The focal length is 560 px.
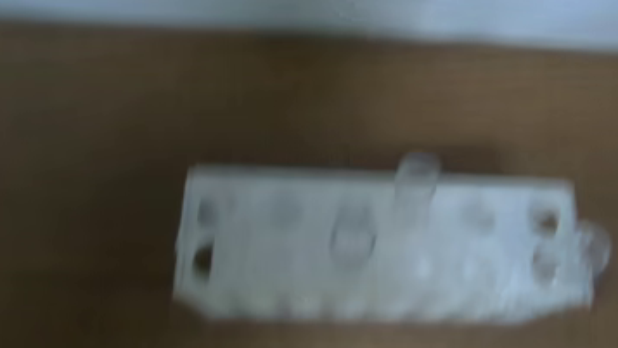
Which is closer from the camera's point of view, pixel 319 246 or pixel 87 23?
pixel 319 246

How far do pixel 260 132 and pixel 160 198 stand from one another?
73 mm

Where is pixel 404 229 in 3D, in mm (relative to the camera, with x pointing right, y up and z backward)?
(42, -25, -245)

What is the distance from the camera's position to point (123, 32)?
1.263 feet

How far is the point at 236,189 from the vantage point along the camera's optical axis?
0.251 metres

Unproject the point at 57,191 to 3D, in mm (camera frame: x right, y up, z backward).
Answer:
(-148, -11, -346)

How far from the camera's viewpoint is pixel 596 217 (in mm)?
341

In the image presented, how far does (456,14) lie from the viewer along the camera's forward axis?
1.215 feet

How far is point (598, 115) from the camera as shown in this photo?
1.200 feet

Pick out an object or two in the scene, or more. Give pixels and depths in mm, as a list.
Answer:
- rack (376, 246): 244 mm

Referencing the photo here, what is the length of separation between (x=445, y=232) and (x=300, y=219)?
6.5 cm

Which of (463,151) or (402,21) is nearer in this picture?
(463,151)

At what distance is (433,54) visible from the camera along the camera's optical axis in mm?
381

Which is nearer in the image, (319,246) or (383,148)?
(319,246)

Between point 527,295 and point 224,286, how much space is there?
0.131 meters

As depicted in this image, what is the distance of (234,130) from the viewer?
0.360 metres

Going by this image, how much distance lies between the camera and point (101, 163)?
0.352 m

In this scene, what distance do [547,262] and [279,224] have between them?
121 mm
